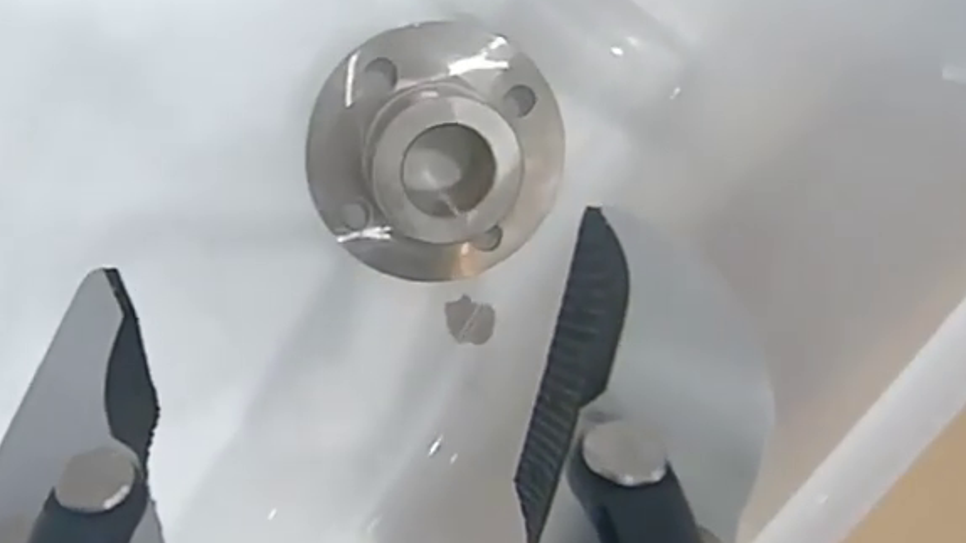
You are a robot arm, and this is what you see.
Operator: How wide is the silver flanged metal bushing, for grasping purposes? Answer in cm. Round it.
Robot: 6 centimetres
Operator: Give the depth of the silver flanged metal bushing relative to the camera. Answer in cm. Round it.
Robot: 17 centimetres
